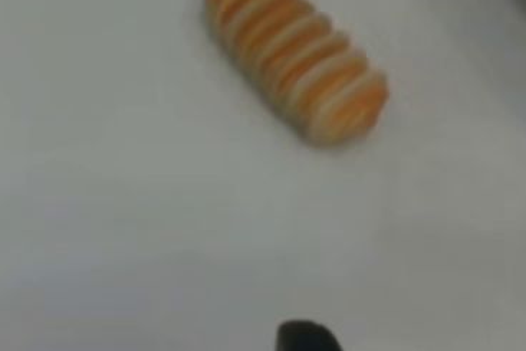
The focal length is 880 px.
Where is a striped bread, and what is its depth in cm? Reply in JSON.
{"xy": [316, 79], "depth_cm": 52.1}
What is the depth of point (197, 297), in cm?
48.2
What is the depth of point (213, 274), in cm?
49.0
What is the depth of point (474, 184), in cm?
52.6
